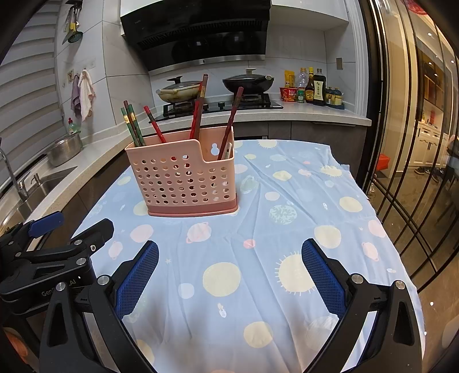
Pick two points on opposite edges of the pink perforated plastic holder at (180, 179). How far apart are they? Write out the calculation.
True size ≈ 15.9 cm
Edges: (176, 132), (187, 216)
Size in pixels = √((187 − 176)² + (216 − 132)²) = 85 px
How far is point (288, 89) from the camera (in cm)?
104.7
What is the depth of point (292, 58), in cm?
103.2
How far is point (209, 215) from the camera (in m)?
0.329
